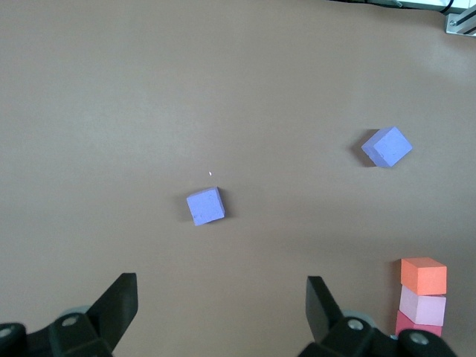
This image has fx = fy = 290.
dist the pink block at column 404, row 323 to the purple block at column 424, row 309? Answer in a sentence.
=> Measured point to point, the pink block at column 404, row 323 and the purple block at column 424, row 309 are 2.6 in apart.
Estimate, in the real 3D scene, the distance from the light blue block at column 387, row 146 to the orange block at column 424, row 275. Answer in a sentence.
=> The segment joining the light blue block at column 387, row 146 and the orange block at column 424, row 275 has a length of 11.1 in.
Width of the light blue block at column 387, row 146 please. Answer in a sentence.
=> The width of the light blue block at column 387, row 146 is 3.1 in.
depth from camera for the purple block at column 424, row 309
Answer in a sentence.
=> From where the picture was taken, the purple block at column 424, row 309 is about 23.7 in away.
